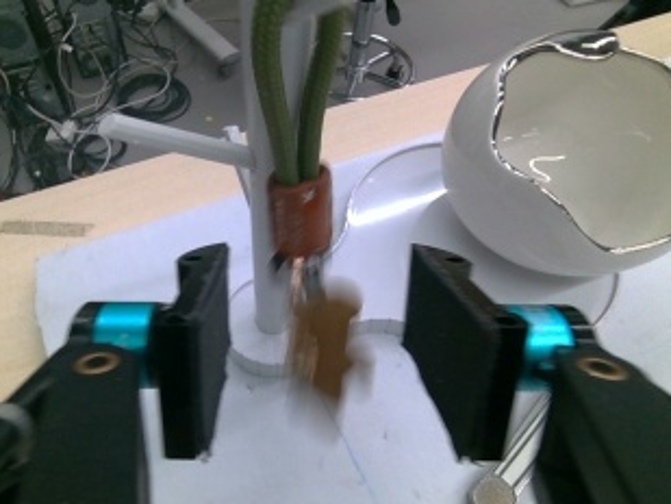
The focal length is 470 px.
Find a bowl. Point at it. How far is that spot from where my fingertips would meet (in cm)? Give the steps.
Where the fingertips would meet: pixel (314, 291), depth ≈ 11.4 cm
Bowl: pixel (585, 148), depth ≈ 28.9 cm
Ahead = object depth − fingertip depth = 28.9 − 11.4 = 17.5 cm
Right of the fingertips ≈ 18.3 cm
Down from the fingertips ≈ -7.7 cm
Total distance = √(ahead² + right² + down²) = √(17.5² + 18.3² + (-7.7)²) = 26.5 cm
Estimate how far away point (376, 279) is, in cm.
27.9
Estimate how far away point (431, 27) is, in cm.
166.7
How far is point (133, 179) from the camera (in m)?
0.371
